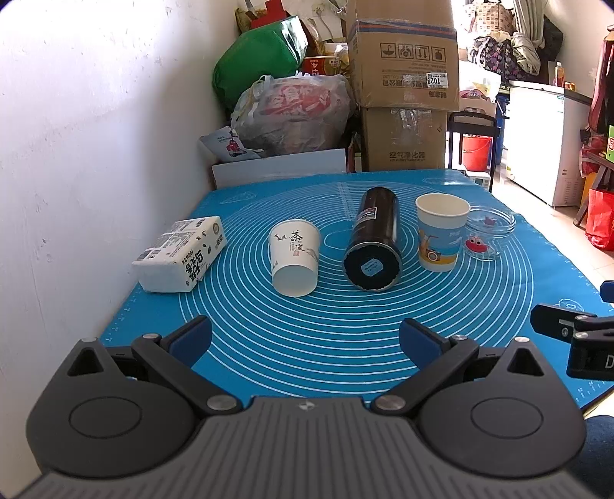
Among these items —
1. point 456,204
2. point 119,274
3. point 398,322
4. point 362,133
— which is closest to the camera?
point 398,322

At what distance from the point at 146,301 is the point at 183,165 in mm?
369

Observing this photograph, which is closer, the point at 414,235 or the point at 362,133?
the point at 414,235

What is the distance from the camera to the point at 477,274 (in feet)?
1.058

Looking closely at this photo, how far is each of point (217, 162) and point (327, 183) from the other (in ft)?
1.128

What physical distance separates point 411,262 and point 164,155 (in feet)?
1.628

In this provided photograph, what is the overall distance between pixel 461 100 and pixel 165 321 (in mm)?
936

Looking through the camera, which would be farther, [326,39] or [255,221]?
[326,39]

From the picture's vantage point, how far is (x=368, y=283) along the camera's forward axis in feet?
1.051

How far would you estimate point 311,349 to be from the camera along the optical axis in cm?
26.3

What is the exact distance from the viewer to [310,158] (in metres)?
0.700

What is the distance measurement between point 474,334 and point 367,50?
2.053ft

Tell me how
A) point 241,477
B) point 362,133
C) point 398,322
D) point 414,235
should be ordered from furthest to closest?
point 362,133
point 414,235
point 398,322
point 241,477

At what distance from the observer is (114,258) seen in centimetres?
34.8

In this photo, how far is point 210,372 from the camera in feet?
0.808

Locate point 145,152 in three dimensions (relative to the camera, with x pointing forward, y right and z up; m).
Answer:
(0.438, -0.296, 0.180)

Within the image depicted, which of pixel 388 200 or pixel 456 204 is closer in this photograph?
pixel 456 204

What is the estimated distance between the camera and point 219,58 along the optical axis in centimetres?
82.4

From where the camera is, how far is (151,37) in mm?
396

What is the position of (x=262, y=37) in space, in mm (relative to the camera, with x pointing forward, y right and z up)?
(660, -135, 627)

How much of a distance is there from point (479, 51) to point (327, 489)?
8.941 ft

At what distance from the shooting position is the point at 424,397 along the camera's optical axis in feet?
0.200

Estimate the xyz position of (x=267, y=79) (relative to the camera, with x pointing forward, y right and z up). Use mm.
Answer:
(702, -116, 487)
